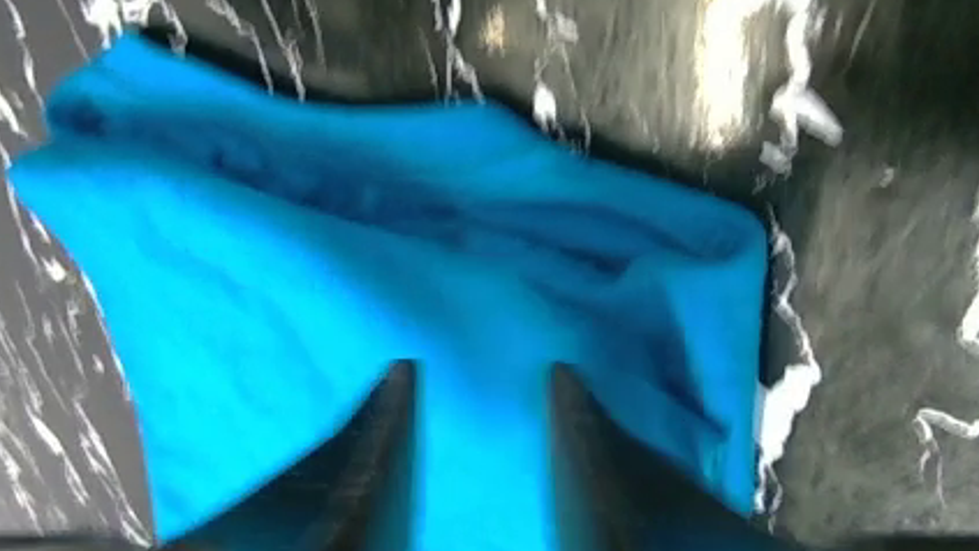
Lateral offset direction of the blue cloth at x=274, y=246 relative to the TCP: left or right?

Left.

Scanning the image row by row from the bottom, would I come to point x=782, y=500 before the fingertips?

Yes.

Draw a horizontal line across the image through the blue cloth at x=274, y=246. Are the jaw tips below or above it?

Below.

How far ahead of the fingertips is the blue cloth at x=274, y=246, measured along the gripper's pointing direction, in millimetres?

Roughly 66 mm.

